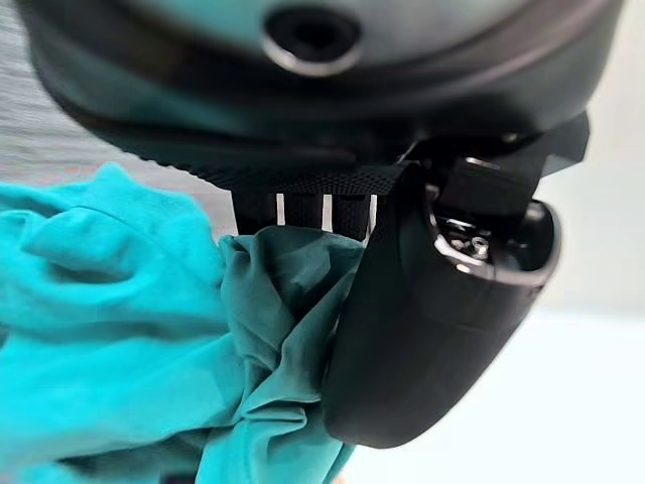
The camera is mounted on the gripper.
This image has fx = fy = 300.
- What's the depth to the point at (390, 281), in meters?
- 0.063 m
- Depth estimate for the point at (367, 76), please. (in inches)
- 1.8 in
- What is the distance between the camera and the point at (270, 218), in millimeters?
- 111 mm
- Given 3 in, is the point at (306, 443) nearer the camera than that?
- no
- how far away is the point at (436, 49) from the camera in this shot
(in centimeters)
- 4.3 cm
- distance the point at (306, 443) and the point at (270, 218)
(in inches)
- 3.0 in
